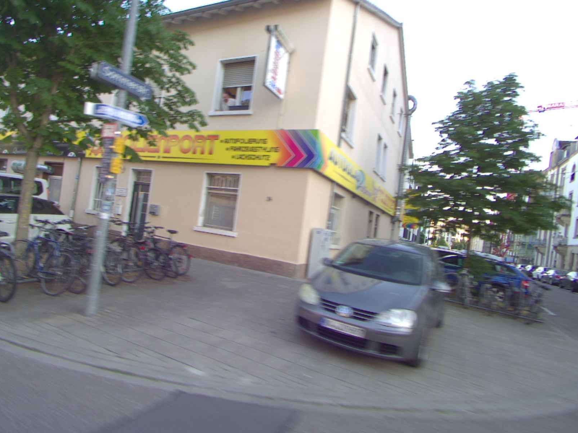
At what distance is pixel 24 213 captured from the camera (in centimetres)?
720

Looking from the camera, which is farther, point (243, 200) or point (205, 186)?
point (205, 186)

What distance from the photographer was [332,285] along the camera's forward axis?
485cm

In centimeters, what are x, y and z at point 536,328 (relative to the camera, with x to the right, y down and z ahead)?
(601, 263, 891)

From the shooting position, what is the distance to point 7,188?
33.9 feet

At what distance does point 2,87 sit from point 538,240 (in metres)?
60.2

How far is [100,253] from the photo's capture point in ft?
15.5

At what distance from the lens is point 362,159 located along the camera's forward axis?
14677mm

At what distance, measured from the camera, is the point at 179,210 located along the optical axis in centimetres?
1160

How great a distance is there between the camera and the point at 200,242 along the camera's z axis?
439 inches

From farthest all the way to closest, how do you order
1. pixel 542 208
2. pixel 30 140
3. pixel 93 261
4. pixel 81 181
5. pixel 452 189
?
pixel 81 181 > pixel 542 208 > pixel 452 189 > pixel 30 140 > pixel 93 261

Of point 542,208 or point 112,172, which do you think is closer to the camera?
point 112,172

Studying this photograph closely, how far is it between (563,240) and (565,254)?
1.79 metres

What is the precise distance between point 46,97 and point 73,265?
324 centimetres

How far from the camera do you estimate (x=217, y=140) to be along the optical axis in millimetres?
11035

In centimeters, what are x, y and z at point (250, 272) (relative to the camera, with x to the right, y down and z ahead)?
(-109, 152, 989)

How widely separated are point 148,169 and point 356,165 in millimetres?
7497

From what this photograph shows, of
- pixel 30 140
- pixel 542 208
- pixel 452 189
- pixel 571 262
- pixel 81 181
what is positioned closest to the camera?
pixel 30 140

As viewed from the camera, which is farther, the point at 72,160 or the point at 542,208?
the point at 72,160

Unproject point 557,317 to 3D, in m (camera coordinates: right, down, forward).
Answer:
(8.58, 3.13, 11.76)

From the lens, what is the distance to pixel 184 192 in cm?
1162

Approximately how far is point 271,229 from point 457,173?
6.04 meters

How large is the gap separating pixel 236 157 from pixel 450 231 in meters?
8.10
